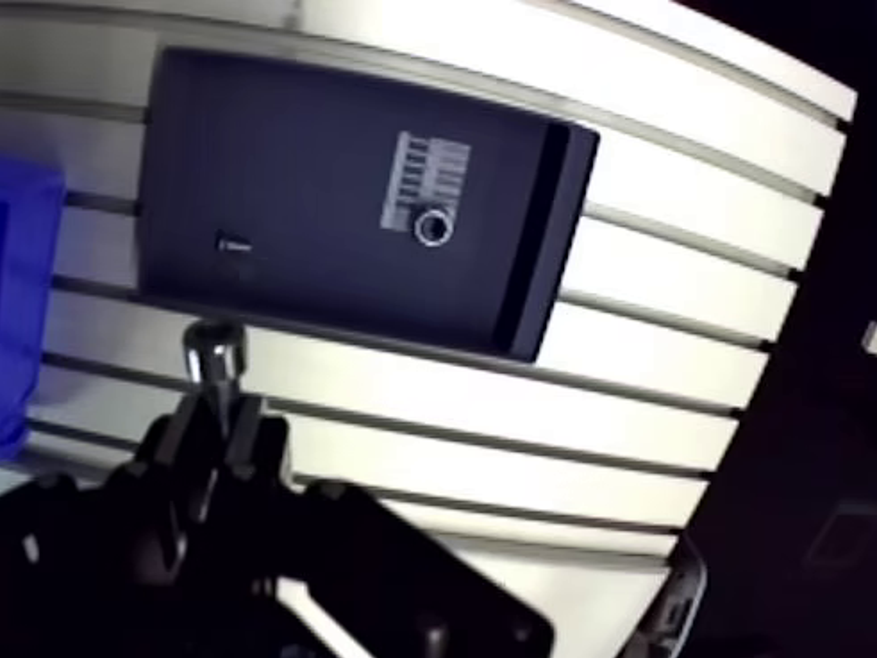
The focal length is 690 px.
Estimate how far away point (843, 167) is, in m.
1.216
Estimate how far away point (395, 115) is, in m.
0.318
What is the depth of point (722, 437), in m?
0.408
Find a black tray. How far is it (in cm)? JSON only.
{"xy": [306, 154], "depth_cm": 32.7}
